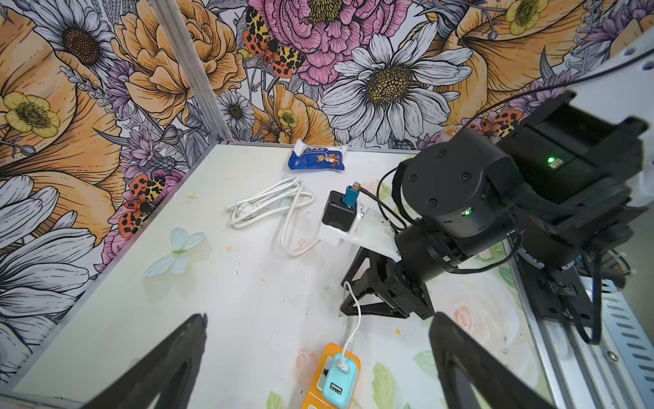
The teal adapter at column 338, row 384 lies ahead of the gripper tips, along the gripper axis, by 6.5 centimetres.
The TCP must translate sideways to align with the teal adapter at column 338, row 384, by 1.9 centimetres right.
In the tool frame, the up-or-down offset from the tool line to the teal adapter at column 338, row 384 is 17.6 centimetres down.
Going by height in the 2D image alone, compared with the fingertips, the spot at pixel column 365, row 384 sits lower.
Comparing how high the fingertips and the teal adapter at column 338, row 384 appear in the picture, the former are higher.
